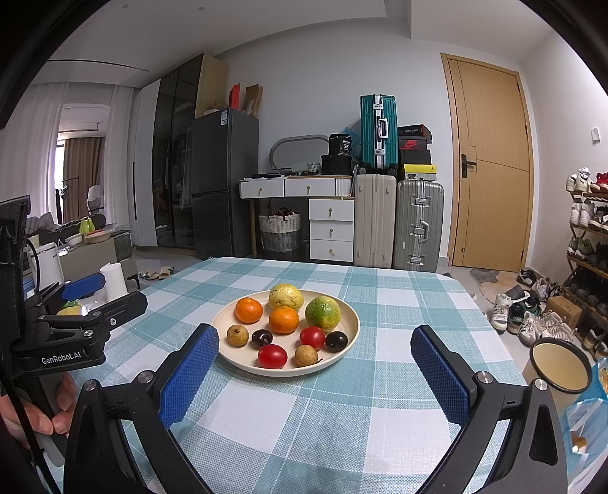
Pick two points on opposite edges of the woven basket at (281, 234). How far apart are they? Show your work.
Actual size: about 33.3 cm
Edge pixels: (260, 230), (300, 230)
Apparent size = 300 - 260 = 40 px
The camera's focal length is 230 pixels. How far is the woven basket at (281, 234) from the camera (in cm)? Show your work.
Distance from the camera = focal length * actual size / apparent size = 230 * 33.3 / 40 = 191.5 cm
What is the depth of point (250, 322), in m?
0.33
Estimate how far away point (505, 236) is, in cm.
170.5
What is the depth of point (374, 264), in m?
1.71
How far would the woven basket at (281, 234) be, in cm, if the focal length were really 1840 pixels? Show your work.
Distance from the camera = focal length * actual size / apparent size = 1840 * 33.3 / 40 = 1531.8 cm
